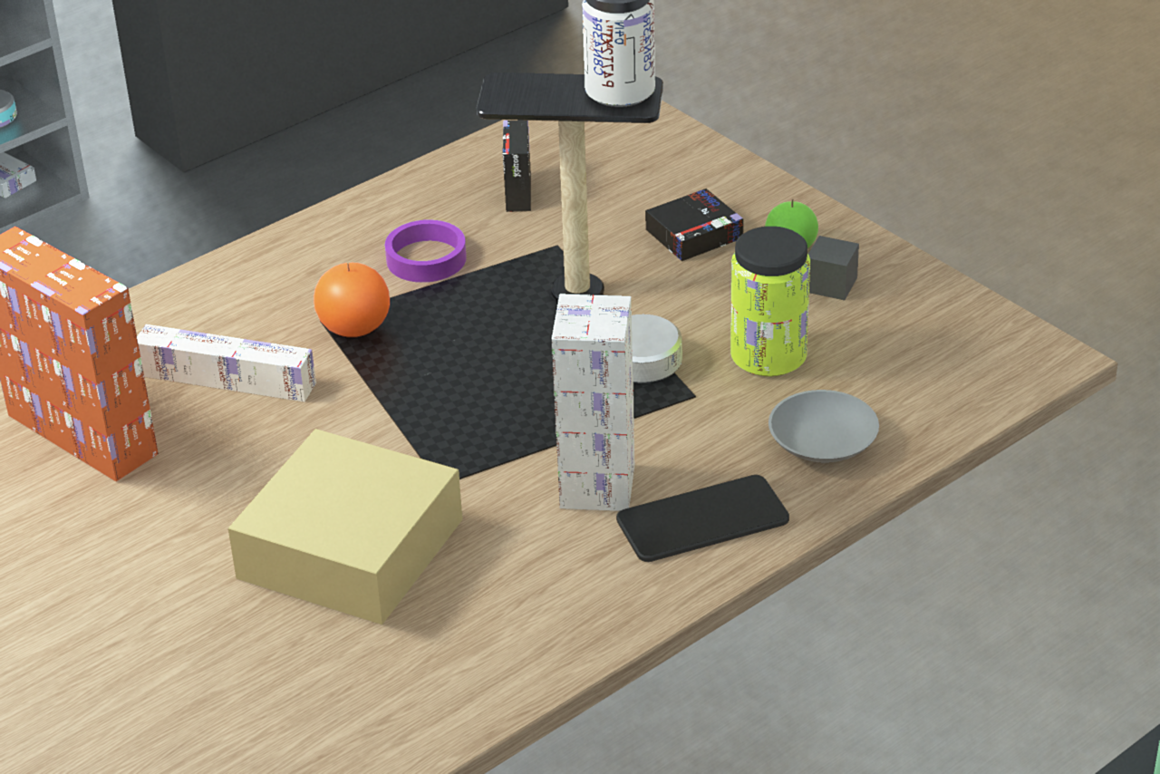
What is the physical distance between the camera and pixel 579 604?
223.5 centimetres

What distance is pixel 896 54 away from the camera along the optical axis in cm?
435.2

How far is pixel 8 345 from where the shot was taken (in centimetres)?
240.8

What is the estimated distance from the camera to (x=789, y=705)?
3.042m

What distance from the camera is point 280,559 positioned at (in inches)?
87.76

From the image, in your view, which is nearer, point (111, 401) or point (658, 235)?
point (111, 401)

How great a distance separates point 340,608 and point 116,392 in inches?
13.10

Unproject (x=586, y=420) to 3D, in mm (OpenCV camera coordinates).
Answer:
(7, 33, 2272)

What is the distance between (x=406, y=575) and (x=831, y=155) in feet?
6.645

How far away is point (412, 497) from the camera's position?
7.427 feet

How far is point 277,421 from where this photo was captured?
2.469m

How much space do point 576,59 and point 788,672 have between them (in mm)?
1644

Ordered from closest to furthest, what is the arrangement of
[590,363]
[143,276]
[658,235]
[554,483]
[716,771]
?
[590,363] → [554,483] → [658,235] → [716,771] → [143,276]

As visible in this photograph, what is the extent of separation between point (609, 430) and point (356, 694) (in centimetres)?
35.8

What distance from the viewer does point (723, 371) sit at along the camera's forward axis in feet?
8.251

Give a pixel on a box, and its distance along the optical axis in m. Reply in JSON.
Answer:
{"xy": [346, 526], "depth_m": 2.233}

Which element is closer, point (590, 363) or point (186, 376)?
point (590, 363)

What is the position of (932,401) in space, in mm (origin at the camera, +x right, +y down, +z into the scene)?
(370, 15, 2463)
